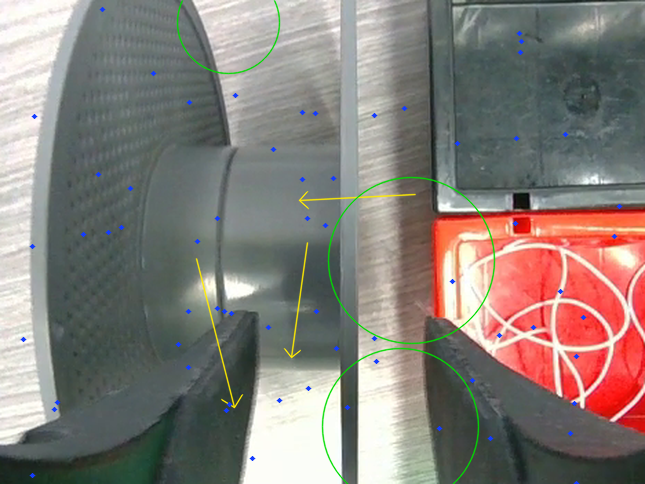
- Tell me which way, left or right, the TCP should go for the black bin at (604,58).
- right
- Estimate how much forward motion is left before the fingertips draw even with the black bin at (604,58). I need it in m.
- About 0.194 m.
